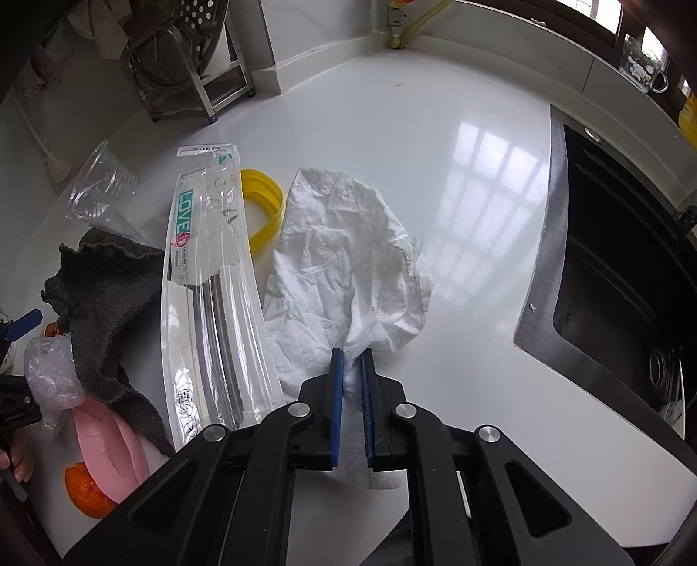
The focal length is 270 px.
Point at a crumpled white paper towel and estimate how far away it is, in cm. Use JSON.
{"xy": [344, 270], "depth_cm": 13.3}
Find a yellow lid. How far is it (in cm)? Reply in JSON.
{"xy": [264, 205], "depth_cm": 16.1}
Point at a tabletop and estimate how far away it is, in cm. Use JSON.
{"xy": [436, 109], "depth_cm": 22.6}
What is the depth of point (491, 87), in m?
0.263
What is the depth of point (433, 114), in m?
0.220
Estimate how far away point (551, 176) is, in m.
0.180
